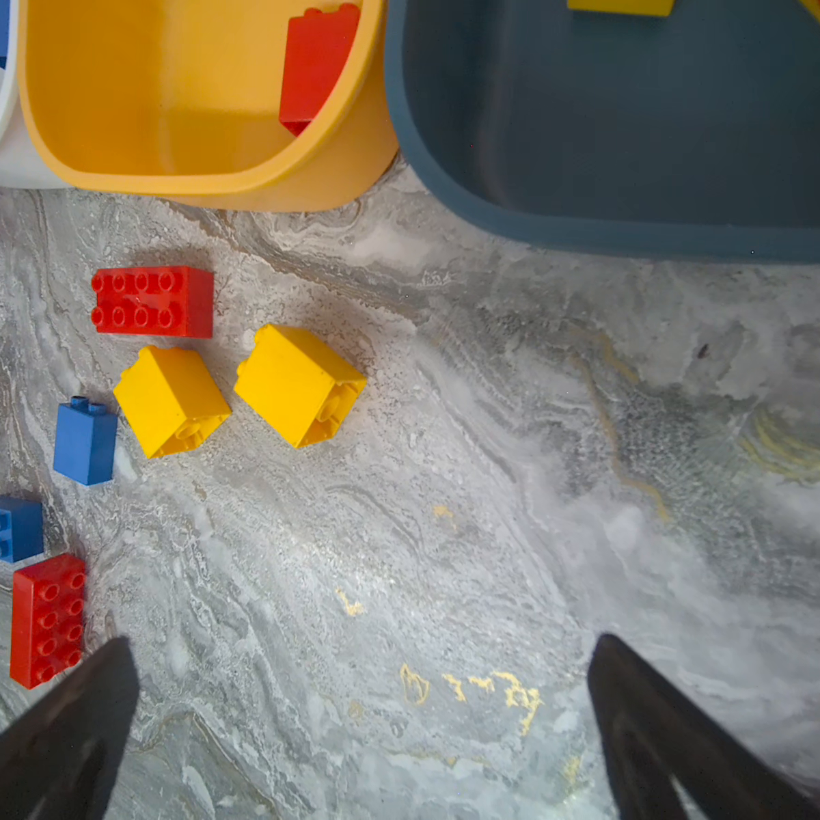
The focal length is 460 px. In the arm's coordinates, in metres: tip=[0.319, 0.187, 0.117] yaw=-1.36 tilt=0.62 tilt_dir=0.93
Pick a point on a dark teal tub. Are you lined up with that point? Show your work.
Dark teal tub: pixel (693, 234)
Going straight down, the gripper lands at: (460, 526)
Error right in the picture ≈ 0.064 m
Error up in the picture ≈ 0.083 m
Picture right, in the arm's axes = (cos(yaw), sin(yaw)) = (cos(-1.36), sin(-1.36)) = (0.209, -0.978)
Picture up, in the arm's axes = (-sin(yaw), cos(yaw)) = (0.978, 0.209)
Move = error right * picture right + error up * picture up = 0.064 * (0.209, -0.978) + 0.083 * (0.978, 0.209) = (0.095, -0.045) m
Target = tip + move = (0.319, 0.187) + (0.095, -0.045) = (0.414, 0.142) m
Length of the move = sqrt(0.095^2 + (-0.045)^2) = 0.105 m
Lined up (within 0.02 m)? 0.105 >= 0.02, so no
